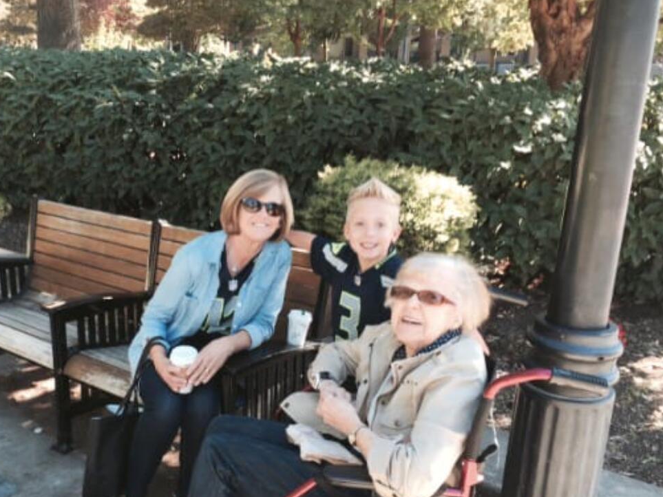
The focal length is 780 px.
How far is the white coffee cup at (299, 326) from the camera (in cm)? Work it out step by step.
Edges: (300, 309), (298, 347)
Real size ≈ 16.4 cm
Apparent size = √((300 − 298)² + (347 − 309)²) = 38 px
Distance from the camera = focal length × real size ÷ apparent size = 780 × 16.4 ÷ 38 = 336.6 cm
